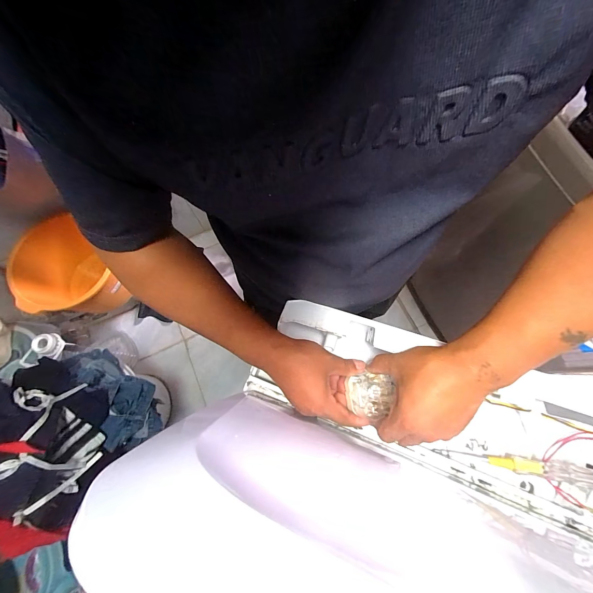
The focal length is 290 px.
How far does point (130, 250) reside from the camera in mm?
306

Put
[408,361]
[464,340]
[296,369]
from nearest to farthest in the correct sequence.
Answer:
1. [464,340]
2. [408,361]
3. [296,369]

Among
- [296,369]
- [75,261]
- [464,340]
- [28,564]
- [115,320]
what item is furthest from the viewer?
[115,320]

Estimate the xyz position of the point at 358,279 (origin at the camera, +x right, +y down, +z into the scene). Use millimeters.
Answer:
(65, -18, 303)

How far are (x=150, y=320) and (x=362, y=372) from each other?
113.7 cm

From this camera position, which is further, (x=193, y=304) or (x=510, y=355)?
(x=193, y=304)

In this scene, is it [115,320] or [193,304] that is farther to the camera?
[115,320]

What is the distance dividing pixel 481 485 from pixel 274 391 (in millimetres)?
299

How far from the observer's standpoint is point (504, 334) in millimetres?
249

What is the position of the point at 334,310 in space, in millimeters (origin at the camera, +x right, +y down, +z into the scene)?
(48, 18, 373)

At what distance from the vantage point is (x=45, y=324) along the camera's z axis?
98.7 cm

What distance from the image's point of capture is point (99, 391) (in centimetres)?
70.4

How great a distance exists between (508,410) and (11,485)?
85.0 cm

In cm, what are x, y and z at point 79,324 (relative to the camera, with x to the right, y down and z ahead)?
(-80.6, 10.5, 107.9)

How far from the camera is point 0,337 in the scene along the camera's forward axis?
2.787 feet

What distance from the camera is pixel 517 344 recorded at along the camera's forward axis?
24.4cm

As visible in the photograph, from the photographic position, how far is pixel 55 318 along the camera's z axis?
101.7 cm

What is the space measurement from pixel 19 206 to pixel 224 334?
95.8 cm

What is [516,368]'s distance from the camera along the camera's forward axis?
25.0 centimetres

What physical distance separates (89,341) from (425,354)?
1200mm

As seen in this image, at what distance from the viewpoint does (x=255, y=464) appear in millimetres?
377

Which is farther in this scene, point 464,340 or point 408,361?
point 408,361

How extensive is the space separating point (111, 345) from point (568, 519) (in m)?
1.311
